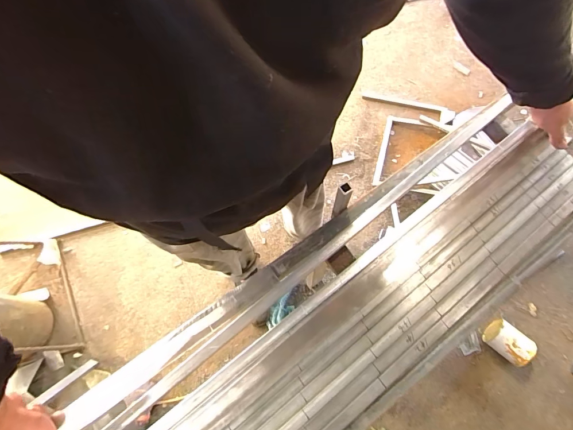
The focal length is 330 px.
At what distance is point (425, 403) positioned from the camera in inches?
42.73

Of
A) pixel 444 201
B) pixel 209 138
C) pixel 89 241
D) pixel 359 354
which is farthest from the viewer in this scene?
pixel 89 241

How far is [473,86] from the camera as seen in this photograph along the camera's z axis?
1375 millimetres

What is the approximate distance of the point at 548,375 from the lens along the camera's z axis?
3.500 ft

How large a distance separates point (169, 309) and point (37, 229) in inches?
22.26

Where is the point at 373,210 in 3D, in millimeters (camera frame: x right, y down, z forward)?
(166, -8, 611)

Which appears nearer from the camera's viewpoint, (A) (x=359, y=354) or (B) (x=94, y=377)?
(A) (x=359, y=354)

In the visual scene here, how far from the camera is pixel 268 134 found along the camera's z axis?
0.872 ft

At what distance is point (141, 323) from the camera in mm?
1258

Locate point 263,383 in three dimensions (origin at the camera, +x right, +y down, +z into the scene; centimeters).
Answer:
(-3.2, 26.0, 52.4)

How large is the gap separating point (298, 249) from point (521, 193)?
16.95 inches

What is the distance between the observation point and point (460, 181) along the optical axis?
0.604 meters

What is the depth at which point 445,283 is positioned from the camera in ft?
1.790

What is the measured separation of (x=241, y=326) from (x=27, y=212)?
115.9 cm

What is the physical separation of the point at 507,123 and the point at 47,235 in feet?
5.004

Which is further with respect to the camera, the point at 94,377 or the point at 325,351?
the point at 94,377

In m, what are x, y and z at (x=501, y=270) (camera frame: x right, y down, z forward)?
(0.376, 0.096, 0.543)

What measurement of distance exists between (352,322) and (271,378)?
0.504 ft

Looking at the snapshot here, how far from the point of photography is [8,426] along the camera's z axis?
15.19 inches

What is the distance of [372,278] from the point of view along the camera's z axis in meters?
0.556

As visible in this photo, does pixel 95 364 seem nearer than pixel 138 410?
No

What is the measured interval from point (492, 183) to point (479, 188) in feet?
0.101

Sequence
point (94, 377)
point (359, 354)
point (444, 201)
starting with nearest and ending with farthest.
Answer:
point (359, 354) → point (444, 201) → point (94, 377)
